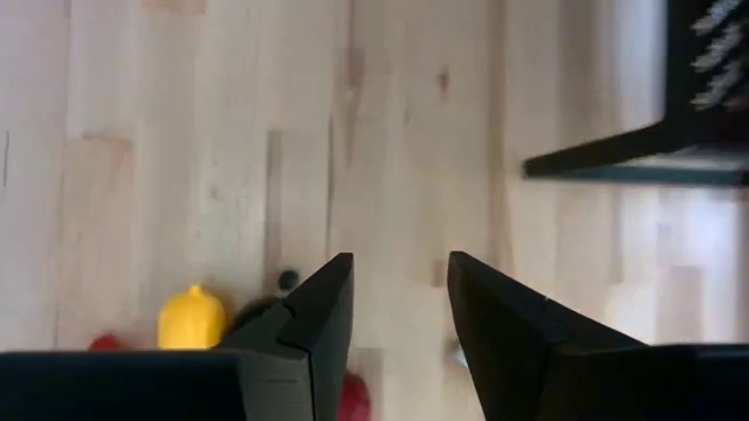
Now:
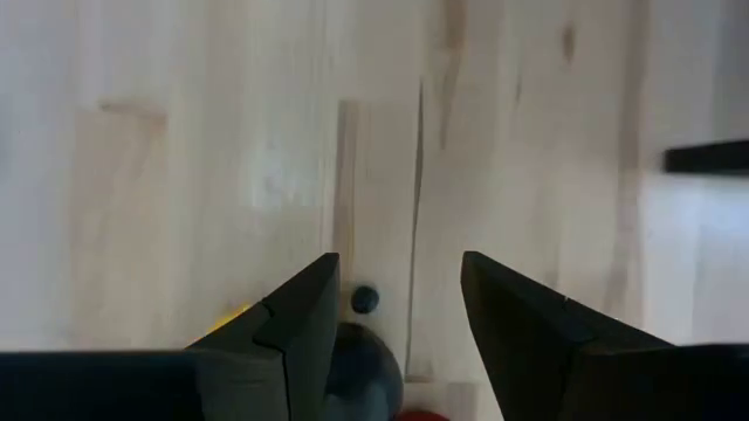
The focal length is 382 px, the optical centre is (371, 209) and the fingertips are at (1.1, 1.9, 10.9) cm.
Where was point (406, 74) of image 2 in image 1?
[317, 109]
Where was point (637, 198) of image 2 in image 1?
[503, 199]
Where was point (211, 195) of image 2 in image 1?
[169, 201]
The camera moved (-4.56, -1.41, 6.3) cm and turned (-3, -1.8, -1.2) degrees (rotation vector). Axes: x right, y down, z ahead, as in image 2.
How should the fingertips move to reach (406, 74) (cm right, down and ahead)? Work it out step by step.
Same point in image 1: (317, 109)
Lens distortion: small
Corrected for the turn = (317, 109) rotated by (3, 1.8, 1.2) degrees = (331, 87)
Parallax in x = 331 − 406 = -75 px
Pixels from centre = 331 − 371 = -40 px
Depth = (focal length × move right − pixels from centre × move ahead) ÷ parallax = (382 × (-4.56) − (-40) × 6.3) ÷ (-75) = (-1741.92 − (-252)) ÷ (-75) = -1489.92 ÷ (-75) = 19.9 cm
Right of the camera = (x − centre x) × depth ÷ focal length = (406 − 371) × 19.9 ÷ 382 = 1.8 cm
Down from the camera = (y − centre y) × depth ÷ focal length = (74 − 209) × 19.9 ÷ 382 = -7.0 cm
From the fingertips = (right, down, depth) − fingertips = (1.8, -7.0, 19.9) − (1.1, 1.9, 10.9) = (0.7, -8.9, 9.0) cm
Would closing now pinch that exact spot? no
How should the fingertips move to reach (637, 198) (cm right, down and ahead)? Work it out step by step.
Same point in image 1: (503, 199)
Lens distortion: small
Corrected for the turn = (503, 199) rotated by (3, 1.8, 1.2) degrees = (517, 182)
Parallax in x = 517 − 637 = -120 px
Pixels from centre = 517 − 371 = 146 px
Depth = (focal length × move right − pixels from centre × move ahead) ÷ parallax = (382 × (-4.56) − 146 × 6.3) ÷ (-120) = (-1741.92 − 919.8) ÷ (-120) = -2661.72 ÷ (-120) = 22.2 cm
Right of the camera = (x − centre x) × depth ÷ focal length = (637 − 371) × 22.2 ÷ 382 = 15.5 cm
Down from the camera = (y − centre y) × depth ÷ focal length = (198 − 209) × 22.2 ÷ 382 = -0.6 cm
From the fingertips = (right, down, depth) − fingertips = (15.5, -0.6, 22.2) − (1.1, 1.9, 10.9) = (14.4, -2.5, 11.3) cm
Would closing now pinch that exact spot? no
